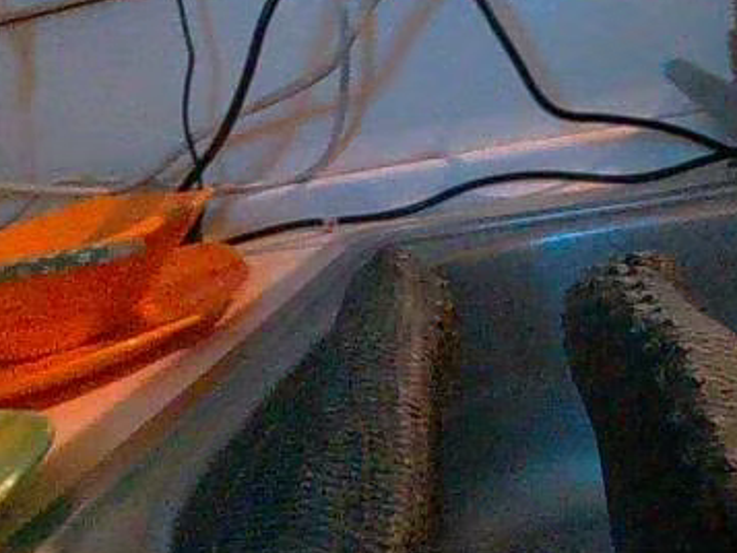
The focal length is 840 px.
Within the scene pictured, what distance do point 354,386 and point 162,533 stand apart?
0.665 ft

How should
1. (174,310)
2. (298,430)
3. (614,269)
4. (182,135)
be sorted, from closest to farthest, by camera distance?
(298,430)
(614,269)
(174,310)
(182,135)

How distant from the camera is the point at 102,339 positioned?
0.427 m

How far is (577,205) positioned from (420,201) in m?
0.130

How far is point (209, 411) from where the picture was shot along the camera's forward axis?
0.322 meters

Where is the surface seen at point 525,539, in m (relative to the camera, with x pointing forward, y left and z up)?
(0.438, -0.084, -0.139)

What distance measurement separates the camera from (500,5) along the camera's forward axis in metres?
0.508

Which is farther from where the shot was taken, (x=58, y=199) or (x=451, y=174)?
(x=58, y=199)

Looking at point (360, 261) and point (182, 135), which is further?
point (182, 135)

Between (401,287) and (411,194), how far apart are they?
48.3 cm

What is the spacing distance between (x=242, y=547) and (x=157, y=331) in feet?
1.198

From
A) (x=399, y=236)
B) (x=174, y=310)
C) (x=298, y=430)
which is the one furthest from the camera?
(x=399, y=236)

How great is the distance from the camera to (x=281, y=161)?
60.3 cm

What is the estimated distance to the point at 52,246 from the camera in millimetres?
511

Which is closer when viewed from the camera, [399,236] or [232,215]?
[399,236]

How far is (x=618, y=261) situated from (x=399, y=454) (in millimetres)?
39

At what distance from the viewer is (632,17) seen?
48.0cm

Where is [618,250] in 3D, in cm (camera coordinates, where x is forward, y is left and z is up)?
(44.0, -13.8, 1.4)

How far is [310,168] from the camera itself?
23.51 inches

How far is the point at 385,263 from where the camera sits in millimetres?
94

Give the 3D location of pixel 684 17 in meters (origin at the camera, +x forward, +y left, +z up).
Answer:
(0.470, -0.192, 0.158)

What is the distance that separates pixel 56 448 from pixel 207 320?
4.87 inches

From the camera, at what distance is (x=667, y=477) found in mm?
68
